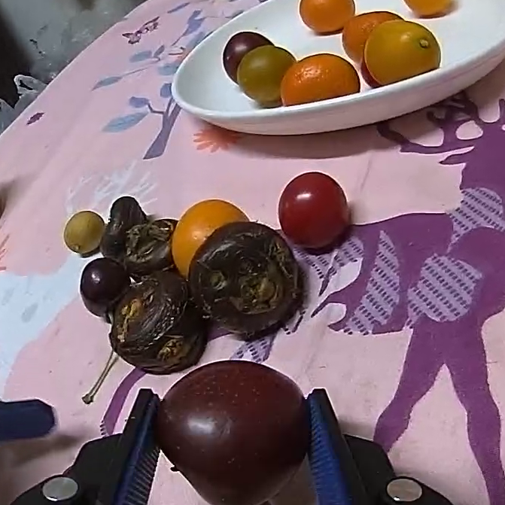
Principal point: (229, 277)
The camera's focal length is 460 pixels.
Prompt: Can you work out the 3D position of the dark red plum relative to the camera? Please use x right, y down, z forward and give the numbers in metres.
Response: [-0.001, 0.034, 0.101]

